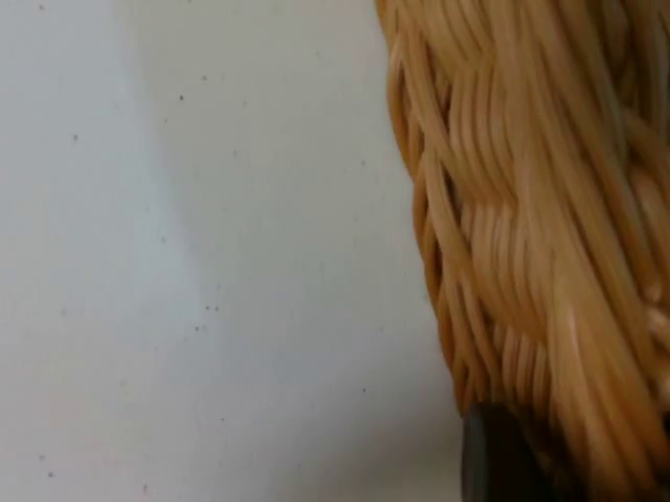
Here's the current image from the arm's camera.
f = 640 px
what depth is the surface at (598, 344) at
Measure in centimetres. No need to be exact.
9 centimetres from the camera.

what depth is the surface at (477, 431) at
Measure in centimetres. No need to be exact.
10 centimetres from the camera.

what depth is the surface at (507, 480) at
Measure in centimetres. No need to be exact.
9 centimetres from the camera.

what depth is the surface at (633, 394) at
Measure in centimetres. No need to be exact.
9 centimetres from the camera.

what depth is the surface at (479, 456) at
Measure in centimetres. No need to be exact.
9 centimetres from the camera.

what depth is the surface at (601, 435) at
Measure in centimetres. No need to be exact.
9 centimetres from the camera.

